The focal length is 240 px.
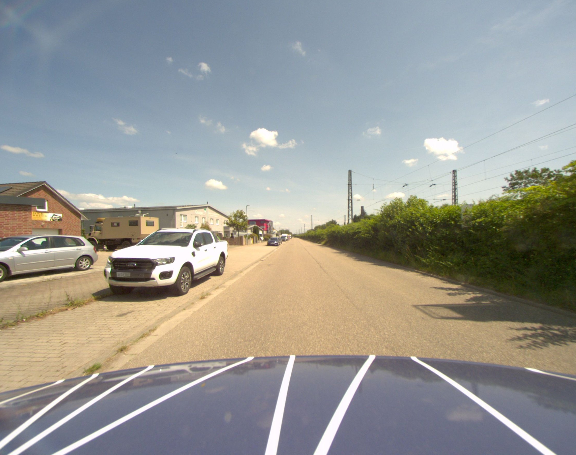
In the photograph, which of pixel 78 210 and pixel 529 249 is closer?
pixel 529 249

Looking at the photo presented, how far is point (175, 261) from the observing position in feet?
21.9

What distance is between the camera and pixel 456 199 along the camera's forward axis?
33.7 m

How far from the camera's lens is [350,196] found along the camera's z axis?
3421cm

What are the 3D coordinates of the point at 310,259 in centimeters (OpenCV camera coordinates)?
(155, 223, 1601)

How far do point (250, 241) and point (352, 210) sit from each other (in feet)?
60.8

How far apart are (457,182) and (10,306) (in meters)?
42.7

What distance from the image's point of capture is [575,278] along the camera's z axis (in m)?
4.73

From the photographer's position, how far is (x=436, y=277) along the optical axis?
7756mm

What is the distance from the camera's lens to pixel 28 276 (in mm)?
7934

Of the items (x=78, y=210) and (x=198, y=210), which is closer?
(x=78, y=210)

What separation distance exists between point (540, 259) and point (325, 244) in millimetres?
31138

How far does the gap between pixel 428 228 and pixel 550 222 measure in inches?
178

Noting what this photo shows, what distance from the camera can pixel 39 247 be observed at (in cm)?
873

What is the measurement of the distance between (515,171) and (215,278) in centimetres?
4932

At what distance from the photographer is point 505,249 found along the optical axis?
5995 mm

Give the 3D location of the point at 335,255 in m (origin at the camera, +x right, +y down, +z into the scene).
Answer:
(3.92, 2.27, 19.02)

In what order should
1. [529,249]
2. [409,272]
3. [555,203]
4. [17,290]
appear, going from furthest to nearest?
[409,272] → [17,290] → [529,249] → [555,203]

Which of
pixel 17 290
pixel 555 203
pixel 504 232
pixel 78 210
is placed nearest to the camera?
pixel 555 203

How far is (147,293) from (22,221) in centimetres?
1101

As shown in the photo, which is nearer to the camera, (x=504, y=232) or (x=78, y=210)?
(x=504, y=232)

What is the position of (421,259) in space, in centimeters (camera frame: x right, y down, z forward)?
(574, 140, 992)

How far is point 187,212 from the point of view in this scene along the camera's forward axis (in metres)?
42.4
